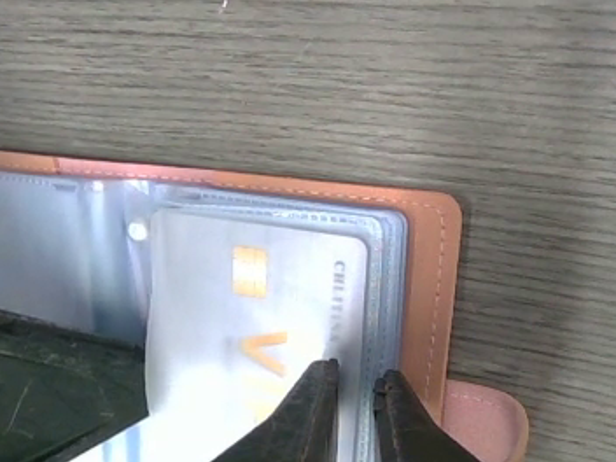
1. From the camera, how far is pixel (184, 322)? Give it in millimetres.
161mm
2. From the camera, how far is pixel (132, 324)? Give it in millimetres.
171mm
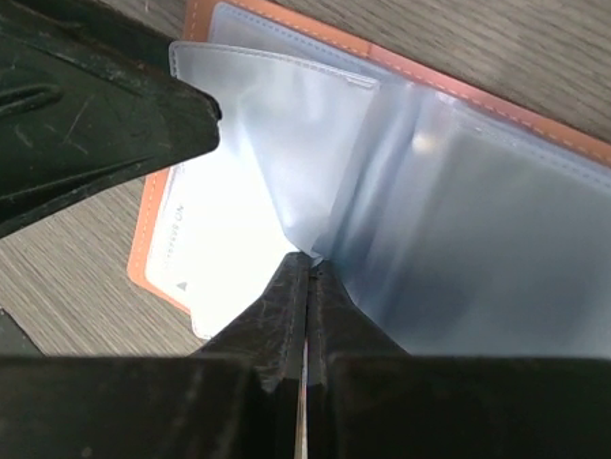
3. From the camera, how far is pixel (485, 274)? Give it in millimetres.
123mm
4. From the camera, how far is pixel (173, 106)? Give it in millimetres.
117mm
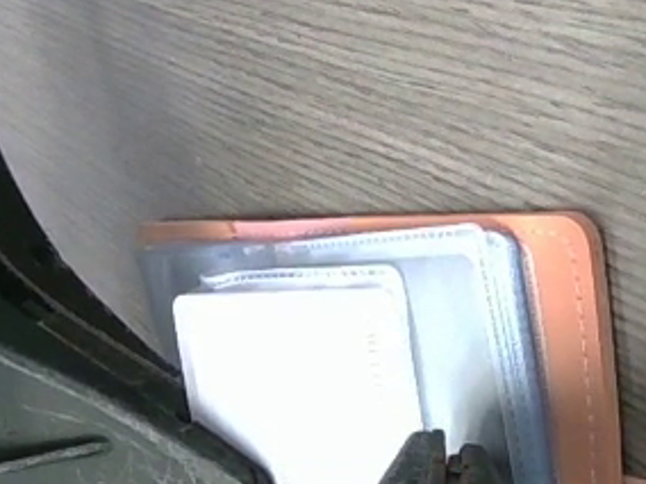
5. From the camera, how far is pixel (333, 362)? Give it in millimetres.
162mm
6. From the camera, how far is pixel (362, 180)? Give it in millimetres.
169mm
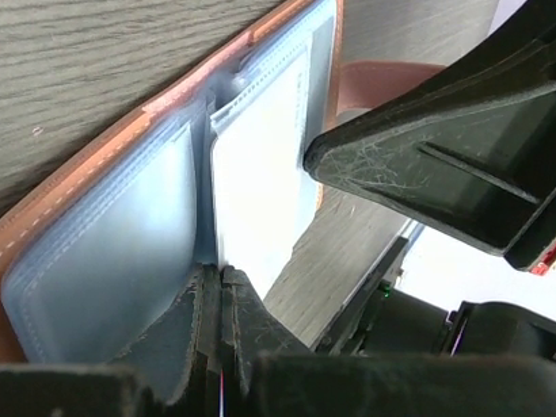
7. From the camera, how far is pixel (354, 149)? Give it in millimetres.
176mm
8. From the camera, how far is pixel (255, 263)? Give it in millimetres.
172mm
